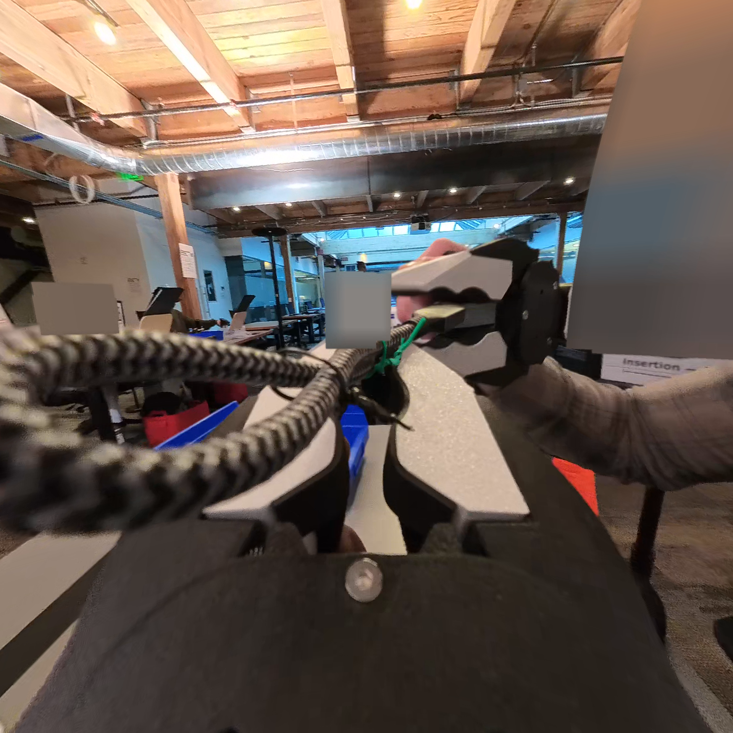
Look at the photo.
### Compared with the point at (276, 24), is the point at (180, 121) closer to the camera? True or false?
false

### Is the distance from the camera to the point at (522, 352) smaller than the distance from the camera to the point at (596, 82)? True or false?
true

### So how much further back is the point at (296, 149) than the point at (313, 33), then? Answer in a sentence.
The gap is 59 cm.

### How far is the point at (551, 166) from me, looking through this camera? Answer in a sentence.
Its depth is about 379 cm.

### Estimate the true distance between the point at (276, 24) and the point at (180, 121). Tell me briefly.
roughly 176 cm

